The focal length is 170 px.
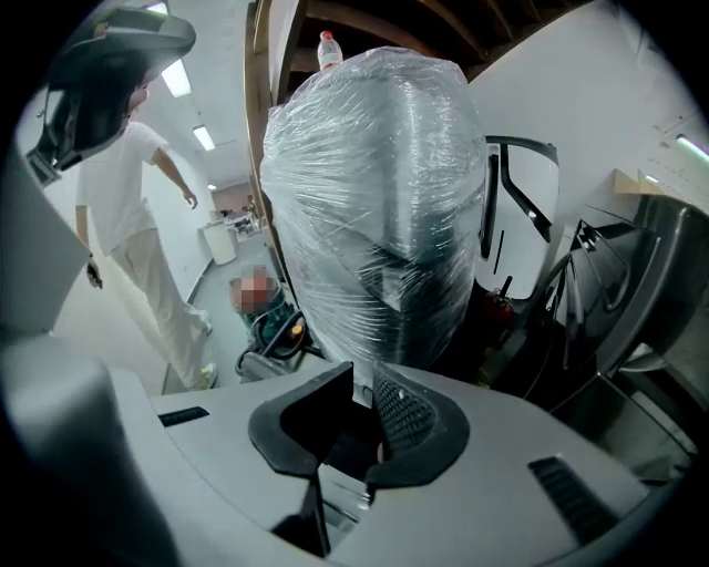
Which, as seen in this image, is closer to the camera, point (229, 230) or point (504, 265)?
point (504, 265)

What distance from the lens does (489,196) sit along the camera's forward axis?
63.7cm

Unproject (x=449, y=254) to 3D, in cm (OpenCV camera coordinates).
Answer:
(17.9, -5.7, 31.6)

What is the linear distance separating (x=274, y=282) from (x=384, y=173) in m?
0.899

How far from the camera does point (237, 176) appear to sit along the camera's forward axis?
3.033m

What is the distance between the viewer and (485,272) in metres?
0.791

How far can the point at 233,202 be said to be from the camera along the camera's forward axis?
11.282ft

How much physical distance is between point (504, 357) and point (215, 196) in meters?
5.590

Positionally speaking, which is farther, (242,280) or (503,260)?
(242,280)

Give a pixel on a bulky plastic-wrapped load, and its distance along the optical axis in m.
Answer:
[376,199], 0.245 m

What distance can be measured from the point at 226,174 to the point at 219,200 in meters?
0.770

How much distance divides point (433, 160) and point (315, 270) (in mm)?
340

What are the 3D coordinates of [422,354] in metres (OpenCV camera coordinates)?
(0.170, 0.203, 0.427)

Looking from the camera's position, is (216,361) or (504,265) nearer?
(504,265)

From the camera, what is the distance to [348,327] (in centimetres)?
40.7

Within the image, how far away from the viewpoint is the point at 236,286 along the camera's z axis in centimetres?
79.3

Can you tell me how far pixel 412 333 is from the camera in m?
0.357

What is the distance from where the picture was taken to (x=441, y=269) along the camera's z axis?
0.319 metres
